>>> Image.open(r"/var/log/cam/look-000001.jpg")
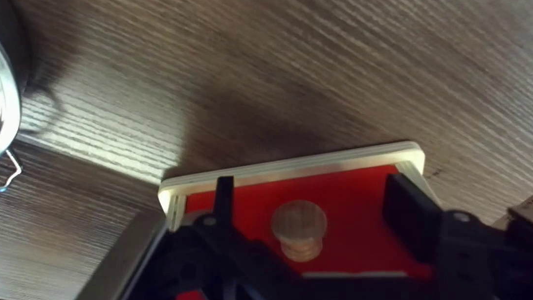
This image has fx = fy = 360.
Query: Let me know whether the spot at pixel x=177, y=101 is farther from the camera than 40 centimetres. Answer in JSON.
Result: {"estimate": false}
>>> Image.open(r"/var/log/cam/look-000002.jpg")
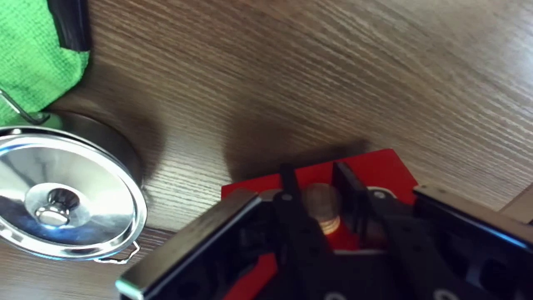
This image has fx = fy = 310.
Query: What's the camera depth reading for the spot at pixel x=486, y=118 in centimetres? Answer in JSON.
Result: {"estimate_cm": 21.7}
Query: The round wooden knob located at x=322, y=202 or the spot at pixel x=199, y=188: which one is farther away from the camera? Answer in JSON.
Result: {"estimate": "spot at pixel x=199, y=188"}
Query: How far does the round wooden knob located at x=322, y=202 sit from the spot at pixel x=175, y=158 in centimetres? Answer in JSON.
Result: {"estimate_cm": 11.2}
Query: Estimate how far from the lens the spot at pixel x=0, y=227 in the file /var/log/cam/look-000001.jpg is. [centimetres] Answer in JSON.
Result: {"estimate_cm": 23.5}
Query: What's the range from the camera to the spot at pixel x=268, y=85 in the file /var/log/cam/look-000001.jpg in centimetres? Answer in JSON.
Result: {"estimate_cm": 18.4}
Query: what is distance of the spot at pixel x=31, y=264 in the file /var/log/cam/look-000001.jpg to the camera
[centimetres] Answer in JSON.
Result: {"estimate_cm": 26.0}
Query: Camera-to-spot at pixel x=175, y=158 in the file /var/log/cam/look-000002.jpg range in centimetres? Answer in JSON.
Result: {"estimate_cm": 21.7}
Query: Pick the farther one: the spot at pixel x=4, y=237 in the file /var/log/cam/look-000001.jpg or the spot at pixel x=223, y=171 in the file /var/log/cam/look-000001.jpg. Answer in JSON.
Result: {"estimate": "spot at pixel x=4, y=237 in the file /var/log/cam/look-000001.jpg"}
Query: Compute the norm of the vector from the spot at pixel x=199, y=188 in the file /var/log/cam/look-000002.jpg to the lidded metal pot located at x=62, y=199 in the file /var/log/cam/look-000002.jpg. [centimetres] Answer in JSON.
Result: {"estimate_cm": 8.9}
